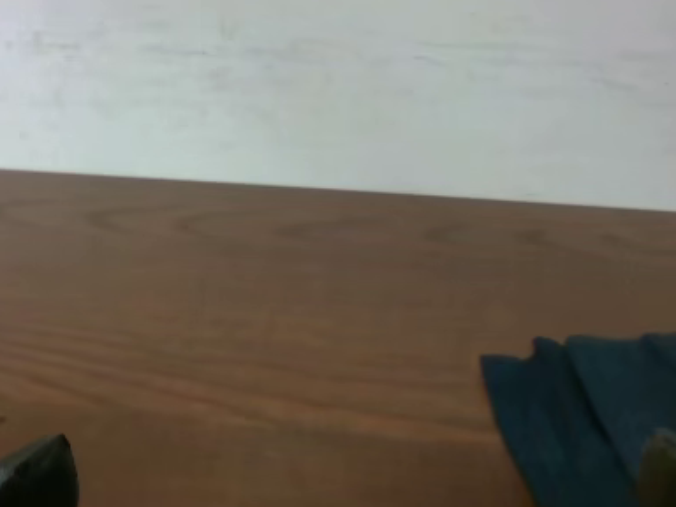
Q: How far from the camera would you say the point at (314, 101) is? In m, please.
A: 0.581
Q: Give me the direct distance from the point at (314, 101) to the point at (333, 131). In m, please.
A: 0.036
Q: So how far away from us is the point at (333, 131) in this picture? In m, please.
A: 0.592
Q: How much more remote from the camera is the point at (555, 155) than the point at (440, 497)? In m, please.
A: 0.284
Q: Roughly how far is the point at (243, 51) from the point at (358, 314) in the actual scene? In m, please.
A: 0.304
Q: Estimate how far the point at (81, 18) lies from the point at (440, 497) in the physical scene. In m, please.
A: 0.557
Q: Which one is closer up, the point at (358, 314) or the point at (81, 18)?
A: point at (358, 314)
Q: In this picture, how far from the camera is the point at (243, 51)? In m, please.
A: 0.569
